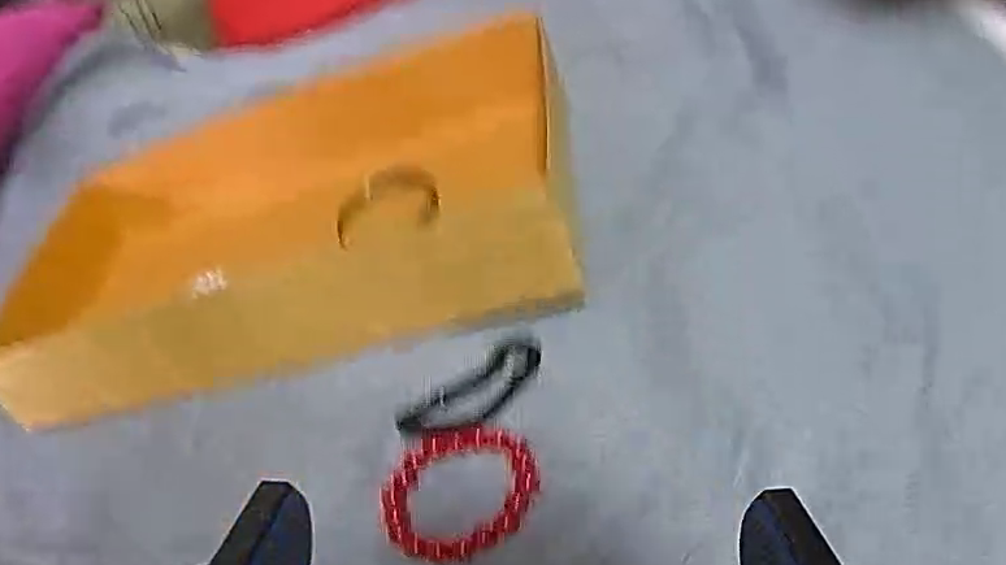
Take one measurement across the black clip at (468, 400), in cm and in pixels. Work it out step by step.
Physical span ~ 6.3 cm
Edge pixels: (417, 436), (540, 350)
Span in pixels = sqrt((540 - 417)**2 + (436 - 350)**2) = 150 px
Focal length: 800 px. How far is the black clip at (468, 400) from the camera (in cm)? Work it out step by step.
Distance from the camera = focal length * physical span / span in pixels = 800 * 6.3 / 150 = 33.6 cm
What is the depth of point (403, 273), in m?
0.343
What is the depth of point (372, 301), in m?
0.355
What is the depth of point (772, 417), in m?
0.282
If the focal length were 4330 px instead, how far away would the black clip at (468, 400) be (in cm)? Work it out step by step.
Distance from the camera = focal length * physical span / span in pixels = 4330 * 6.3 / 150 = 181.9 cm
